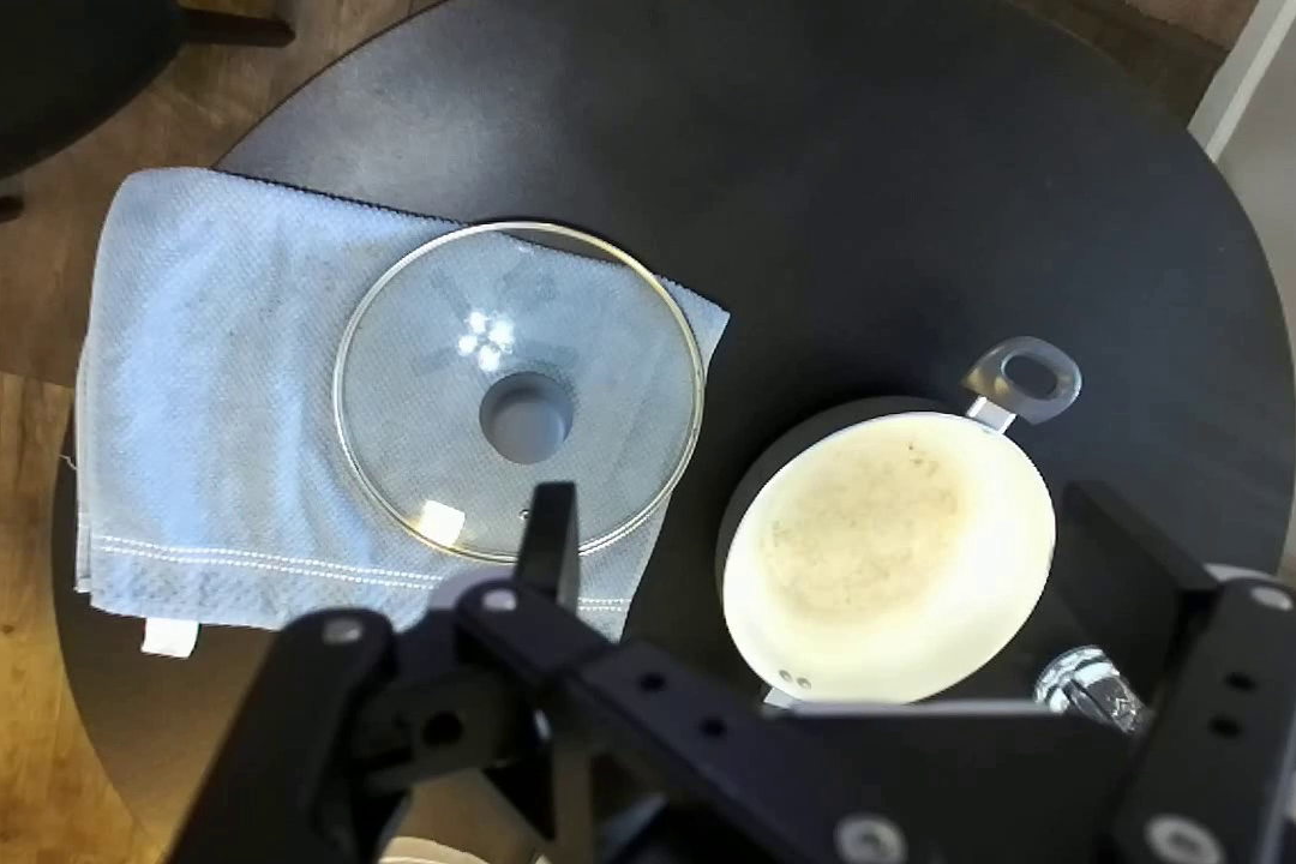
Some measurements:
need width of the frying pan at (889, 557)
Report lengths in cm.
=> 26.5 cm
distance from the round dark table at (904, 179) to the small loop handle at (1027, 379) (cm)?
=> 18.2 cm
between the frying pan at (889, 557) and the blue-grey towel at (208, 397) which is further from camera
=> The frying pan
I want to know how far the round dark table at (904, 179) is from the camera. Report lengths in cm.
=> 62.9 cm
